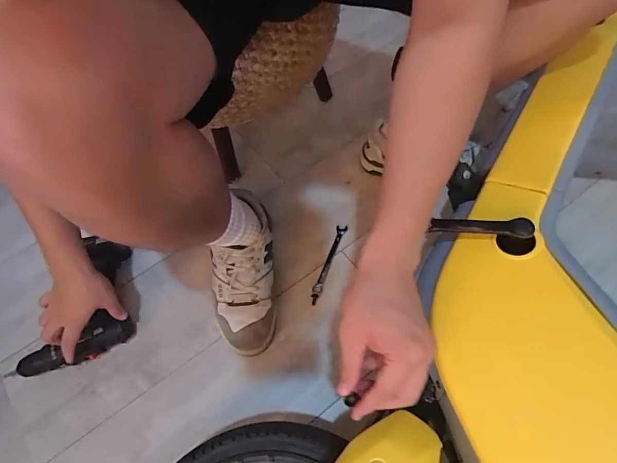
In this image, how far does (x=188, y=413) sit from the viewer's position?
629mm

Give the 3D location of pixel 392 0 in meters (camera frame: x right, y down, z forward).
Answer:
(0.116, -0.319, 0.545)

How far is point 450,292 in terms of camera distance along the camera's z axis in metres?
0.438

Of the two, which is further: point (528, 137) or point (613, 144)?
point (613, 144)

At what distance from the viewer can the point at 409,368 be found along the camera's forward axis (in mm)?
335

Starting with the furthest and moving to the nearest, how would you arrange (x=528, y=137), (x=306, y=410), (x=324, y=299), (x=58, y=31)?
1. (x=324, y=299)
2. (x=306, y=410)
3. (x=528, y=137)
4. (x=58, y=31)

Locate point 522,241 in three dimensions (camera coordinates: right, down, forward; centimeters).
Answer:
(24.2, 1.1, 44.5)

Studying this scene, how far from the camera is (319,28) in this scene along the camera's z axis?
25.32 inches

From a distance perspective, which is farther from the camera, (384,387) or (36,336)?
(36,336)

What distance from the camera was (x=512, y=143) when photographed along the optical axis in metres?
0.530

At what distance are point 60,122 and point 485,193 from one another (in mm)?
460

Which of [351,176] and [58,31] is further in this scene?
[351,176]

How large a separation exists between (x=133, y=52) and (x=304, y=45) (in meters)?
0.420

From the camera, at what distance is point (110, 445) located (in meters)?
0.612

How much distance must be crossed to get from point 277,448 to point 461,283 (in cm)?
28.8

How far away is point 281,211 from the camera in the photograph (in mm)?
792

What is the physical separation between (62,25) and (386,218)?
0.280 m

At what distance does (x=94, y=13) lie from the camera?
9.49 inches

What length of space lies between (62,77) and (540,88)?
1.999 ft

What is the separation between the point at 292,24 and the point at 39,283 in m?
0.711

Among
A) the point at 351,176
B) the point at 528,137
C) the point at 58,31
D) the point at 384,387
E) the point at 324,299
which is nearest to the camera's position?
the point at 58,31

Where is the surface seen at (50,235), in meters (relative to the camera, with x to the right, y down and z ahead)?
(-0.348, 0.005, 0.530)

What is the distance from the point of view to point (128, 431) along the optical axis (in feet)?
2.036
